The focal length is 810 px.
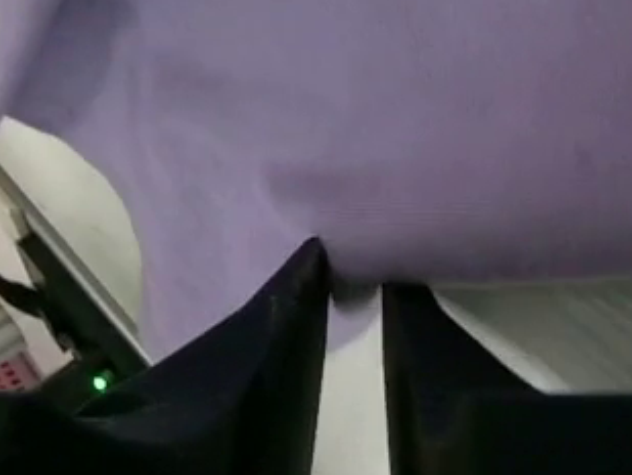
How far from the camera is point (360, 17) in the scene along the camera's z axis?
0.372ft

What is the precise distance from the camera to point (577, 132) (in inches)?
3.66

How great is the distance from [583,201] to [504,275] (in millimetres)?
24

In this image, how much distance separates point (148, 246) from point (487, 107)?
144 mm

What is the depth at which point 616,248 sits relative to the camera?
0.098 meters

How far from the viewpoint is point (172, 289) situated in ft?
0.742

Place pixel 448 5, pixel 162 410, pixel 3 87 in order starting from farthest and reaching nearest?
pixel 3 87 > pixel 448 5 > pixel 162 410

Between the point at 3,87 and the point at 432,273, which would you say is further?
the point at 3,87

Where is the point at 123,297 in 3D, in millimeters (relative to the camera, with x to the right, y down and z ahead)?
(-81, 25, 356)

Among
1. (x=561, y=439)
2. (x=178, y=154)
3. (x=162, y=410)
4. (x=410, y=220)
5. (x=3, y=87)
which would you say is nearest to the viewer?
(x=561, y=439)

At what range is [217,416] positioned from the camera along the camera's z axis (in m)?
0.074

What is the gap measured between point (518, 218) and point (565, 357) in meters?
0.028

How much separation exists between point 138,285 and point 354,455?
0.433 feet

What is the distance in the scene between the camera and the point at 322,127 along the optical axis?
0.136 metres

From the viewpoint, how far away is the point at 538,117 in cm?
9.7

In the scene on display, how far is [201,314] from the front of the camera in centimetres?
21.8

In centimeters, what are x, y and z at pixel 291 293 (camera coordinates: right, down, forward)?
(-0.3, 0.8, 11.7)

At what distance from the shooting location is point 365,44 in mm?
116

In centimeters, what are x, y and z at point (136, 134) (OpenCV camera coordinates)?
(-4.4, -2.6, 20.0)

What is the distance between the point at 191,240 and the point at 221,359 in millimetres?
113

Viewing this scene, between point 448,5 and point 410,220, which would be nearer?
point 448,5

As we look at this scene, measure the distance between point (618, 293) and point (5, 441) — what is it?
0.285 feet

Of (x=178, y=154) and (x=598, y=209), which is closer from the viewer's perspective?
(x=598, y=209)
